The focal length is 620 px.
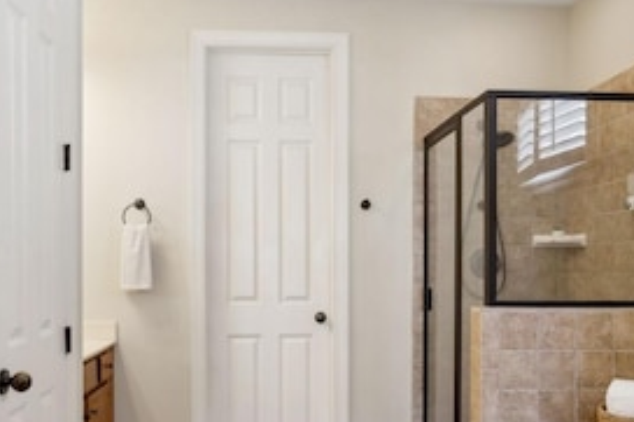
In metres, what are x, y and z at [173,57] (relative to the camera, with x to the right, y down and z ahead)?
(-0.73, -0.76, 3.23)

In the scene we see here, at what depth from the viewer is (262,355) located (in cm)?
322

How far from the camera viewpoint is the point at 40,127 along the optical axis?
5.83 feet

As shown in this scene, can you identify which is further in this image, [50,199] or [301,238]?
[301,238]

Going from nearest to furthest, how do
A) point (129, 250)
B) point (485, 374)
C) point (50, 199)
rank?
point (50, 199) → point (485, 374) → point (129, 250)

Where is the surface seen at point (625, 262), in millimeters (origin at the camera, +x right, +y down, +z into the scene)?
(1223, 215, 2458)

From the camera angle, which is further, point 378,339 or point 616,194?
point 378,339

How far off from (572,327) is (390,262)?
3.70ft

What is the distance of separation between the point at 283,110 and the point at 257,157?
283mm

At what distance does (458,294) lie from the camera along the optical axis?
2.69 metres

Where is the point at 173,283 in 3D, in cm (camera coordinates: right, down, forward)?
(-73, 38, 311)

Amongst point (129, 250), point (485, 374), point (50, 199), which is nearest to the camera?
point (50, 199)

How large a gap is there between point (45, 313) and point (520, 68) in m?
2.71

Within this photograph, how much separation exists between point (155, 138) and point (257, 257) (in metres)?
0.80

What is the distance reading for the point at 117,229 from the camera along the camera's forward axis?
3112 millimetres

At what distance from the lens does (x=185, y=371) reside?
10.1 feet

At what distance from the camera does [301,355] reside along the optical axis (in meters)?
3.24

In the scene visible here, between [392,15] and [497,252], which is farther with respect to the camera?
[392,15]

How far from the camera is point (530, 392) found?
7.39ft

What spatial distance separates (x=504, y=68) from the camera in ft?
11.2

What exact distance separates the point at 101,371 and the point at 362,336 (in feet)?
4.26

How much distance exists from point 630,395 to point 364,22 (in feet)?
7.22

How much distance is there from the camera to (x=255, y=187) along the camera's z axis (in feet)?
10.7
